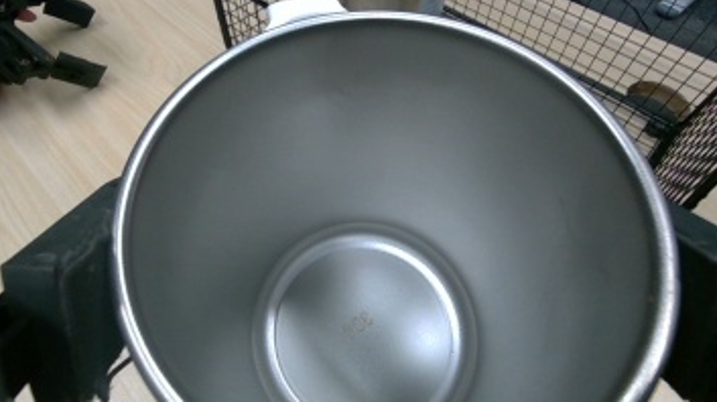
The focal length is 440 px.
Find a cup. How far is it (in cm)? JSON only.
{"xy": [397, 210], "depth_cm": 10.8}
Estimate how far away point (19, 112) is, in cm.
38.9
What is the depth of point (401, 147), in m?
0.100
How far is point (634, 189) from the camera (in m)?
0.069
